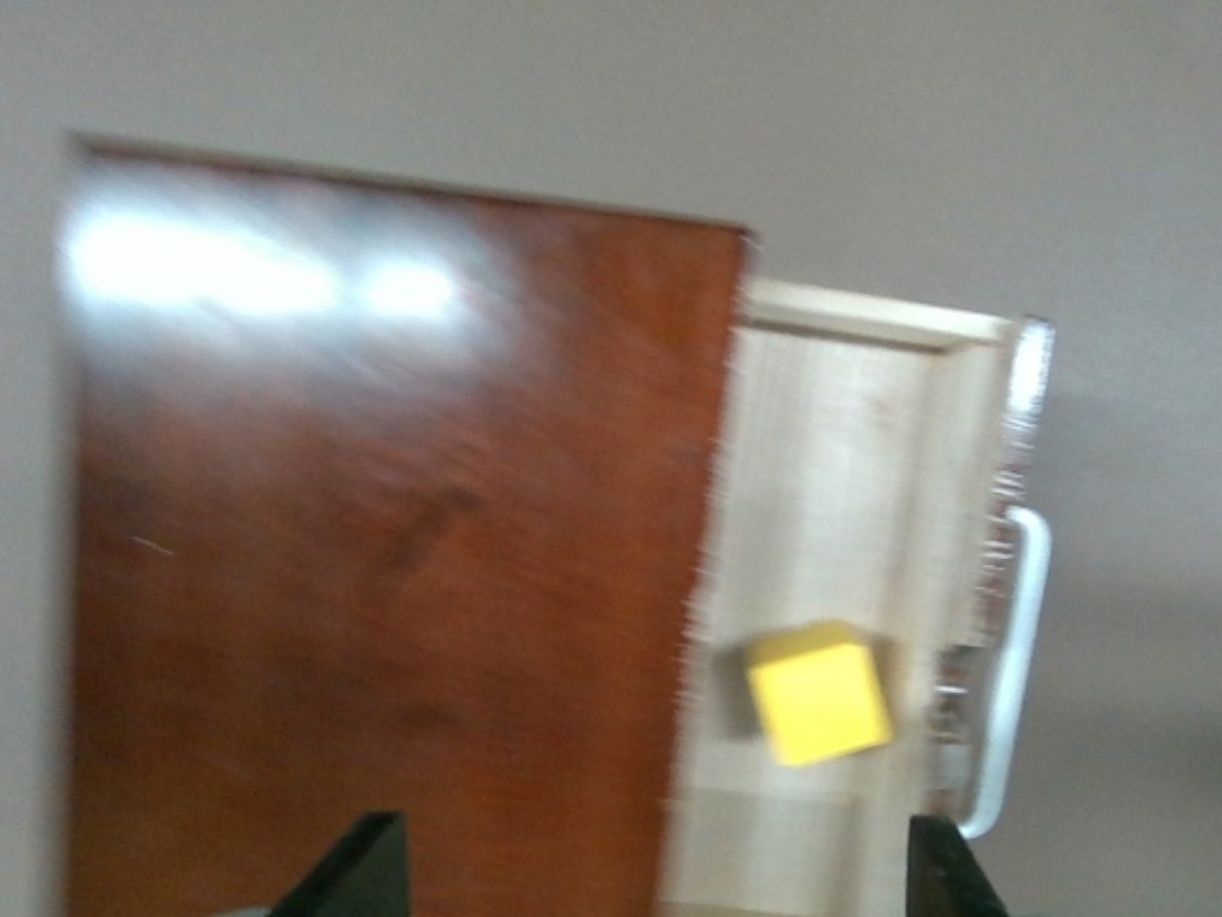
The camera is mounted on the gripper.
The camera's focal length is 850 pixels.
> Confirm or deny: the yellow block at pixel (814,680) is wider than 3 cm. (Y/N)
Y.
> the depth at the yellow block at pixel (814,680)?
38.6 cm.
